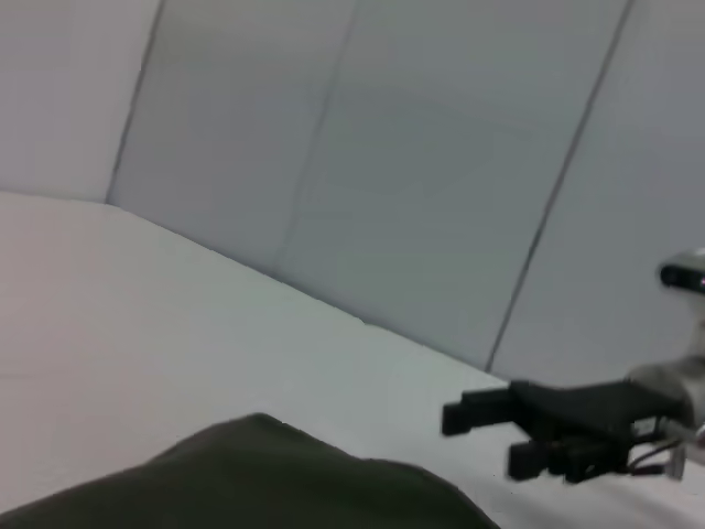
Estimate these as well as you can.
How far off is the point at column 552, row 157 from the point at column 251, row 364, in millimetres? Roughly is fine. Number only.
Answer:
477
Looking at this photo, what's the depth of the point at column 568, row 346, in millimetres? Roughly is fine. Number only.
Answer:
856
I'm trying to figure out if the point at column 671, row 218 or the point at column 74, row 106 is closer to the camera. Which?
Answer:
point at column 671, row 218
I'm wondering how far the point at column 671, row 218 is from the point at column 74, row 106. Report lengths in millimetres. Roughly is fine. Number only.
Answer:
902
